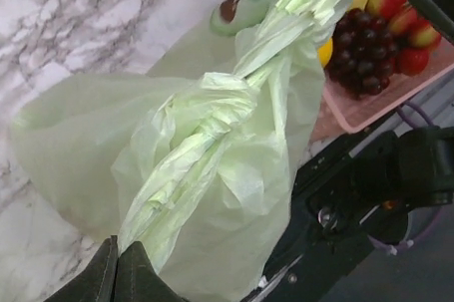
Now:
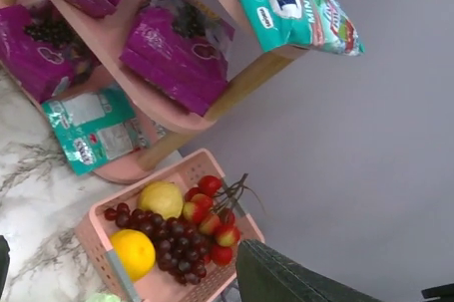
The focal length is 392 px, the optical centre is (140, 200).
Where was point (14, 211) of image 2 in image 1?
[174, 0]
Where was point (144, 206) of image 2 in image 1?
out of view
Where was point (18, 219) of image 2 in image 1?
[178, 8]
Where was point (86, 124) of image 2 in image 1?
out of view
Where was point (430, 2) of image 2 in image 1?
out of view
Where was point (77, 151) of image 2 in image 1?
out of view
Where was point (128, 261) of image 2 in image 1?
hidden
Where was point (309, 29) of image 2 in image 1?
out of view
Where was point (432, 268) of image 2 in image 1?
out of view
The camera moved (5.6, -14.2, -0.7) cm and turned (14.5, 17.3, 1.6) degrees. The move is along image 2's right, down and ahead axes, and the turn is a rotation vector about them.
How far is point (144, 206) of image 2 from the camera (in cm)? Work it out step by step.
Match in image 1: out of view, so can't triangulate
Depth ~ 63.0 cm
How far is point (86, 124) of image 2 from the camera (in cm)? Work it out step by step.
Match in image 1: out of view, so can't triangulate
Depth ~ 61.2 cm
